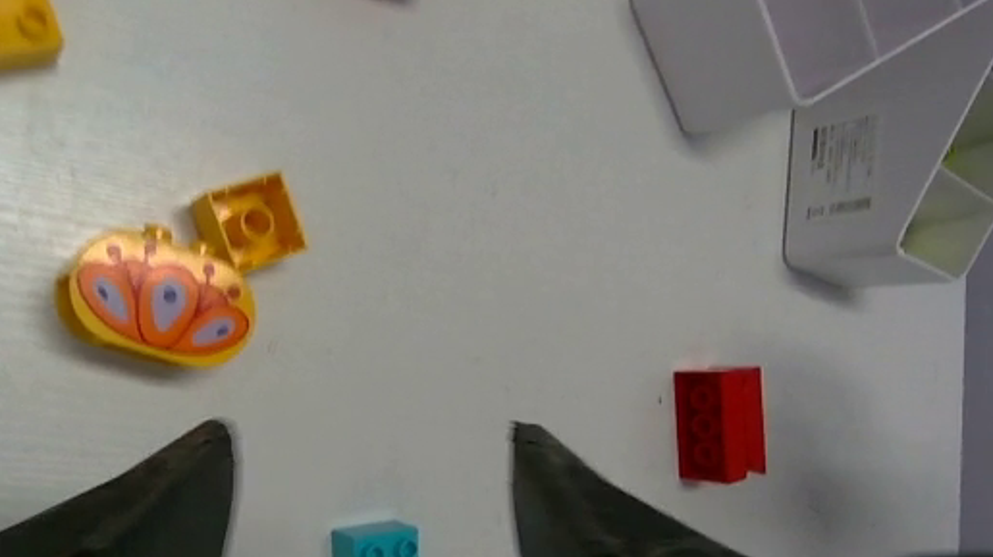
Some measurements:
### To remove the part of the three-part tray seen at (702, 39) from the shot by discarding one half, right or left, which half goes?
Right

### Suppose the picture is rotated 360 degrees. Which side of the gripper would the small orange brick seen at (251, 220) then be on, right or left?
Left

